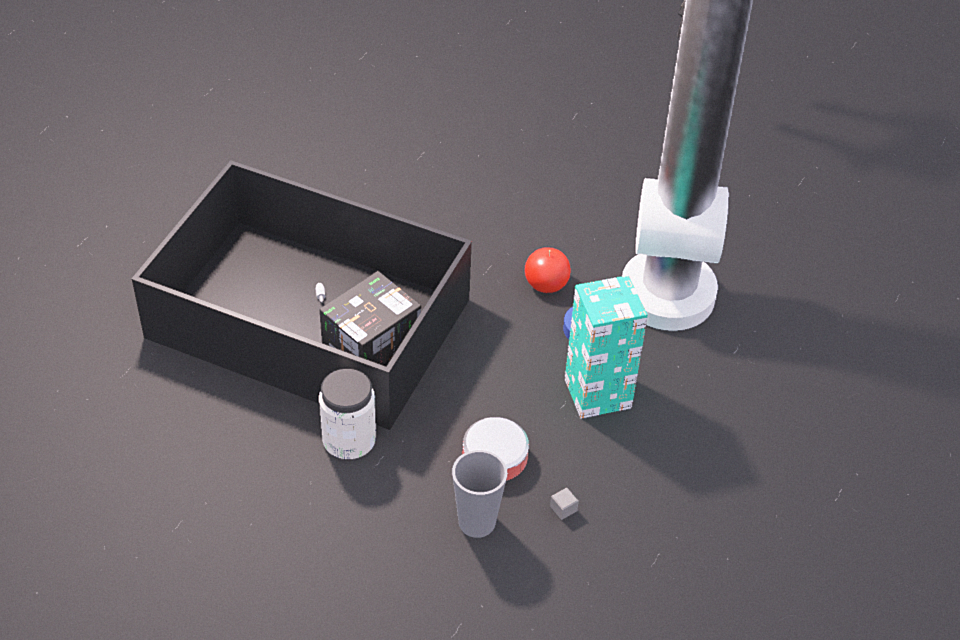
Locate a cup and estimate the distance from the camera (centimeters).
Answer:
(479, 480), 184.3 centimeters

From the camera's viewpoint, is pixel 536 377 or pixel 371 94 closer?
pixel 536 377

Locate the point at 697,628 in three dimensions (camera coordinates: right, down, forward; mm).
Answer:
(261, 371, 1775)

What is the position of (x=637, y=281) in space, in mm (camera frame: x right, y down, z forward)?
(225, -55, 2108)

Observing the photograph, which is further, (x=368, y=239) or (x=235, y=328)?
(x=368, y=239)

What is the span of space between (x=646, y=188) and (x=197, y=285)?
2.150 feet

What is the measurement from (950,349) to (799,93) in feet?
1.884

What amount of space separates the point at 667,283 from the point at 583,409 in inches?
9.06

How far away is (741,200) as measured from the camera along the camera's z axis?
2279 millimetres

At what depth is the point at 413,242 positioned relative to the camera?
207.5cm

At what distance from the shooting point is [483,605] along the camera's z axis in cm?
178.6

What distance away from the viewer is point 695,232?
77.72 inches

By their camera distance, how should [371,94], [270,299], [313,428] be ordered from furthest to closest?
[371,94]
[270,299]
[313,428]

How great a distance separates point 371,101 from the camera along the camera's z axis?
2.408 metres

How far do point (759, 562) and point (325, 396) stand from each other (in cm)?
58.0

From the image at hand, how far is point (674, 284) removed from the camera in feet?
6.759

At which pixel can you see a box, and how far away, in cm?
[369,319], 199.2 cm

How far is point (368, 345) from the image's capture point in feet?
6.470

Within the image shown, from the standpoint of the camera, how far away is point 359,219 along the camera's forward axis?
2.088 meters
